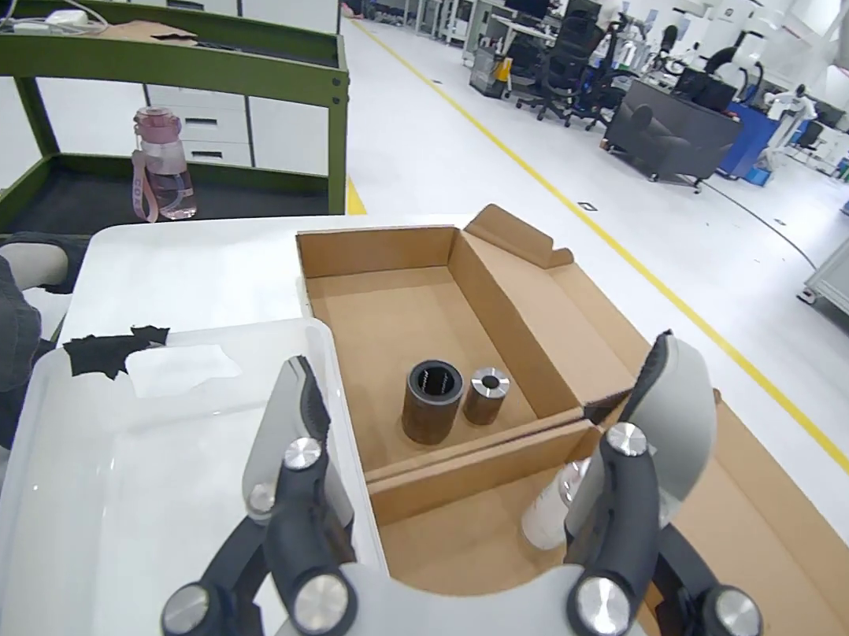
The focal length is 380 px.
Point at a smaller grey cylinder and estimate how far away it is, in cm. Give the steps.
Position in the image: (490, 395)
Edge pixels: (472, 423), (496, 369)
Size in pixels = √((496 − 472)² + (423 − 369)²) = 59 px
Actual size ≈ 6.2 cm
Distance from the camera = focal length × actual size ÷ size in pixels = 380 × 6.2 ÷ 59 = 39.9 cm
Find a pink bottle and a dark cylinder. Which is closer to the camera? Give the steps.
Pink bottle: pixel (163, 165), depth ≈ 72.8 cm
Dark cylinder: pixel (433, 401), depth ≈ 32.3 cm
Compare the depths: 32.3 < 72.8
Answer: dark cylinder
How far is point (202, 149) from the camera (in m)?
1.580
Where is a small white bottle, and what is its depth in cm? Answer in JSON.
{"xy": [543, 518], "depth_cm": 29.4}
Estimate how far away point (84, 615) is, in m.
0.225
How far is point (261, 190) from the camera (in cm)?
93.2
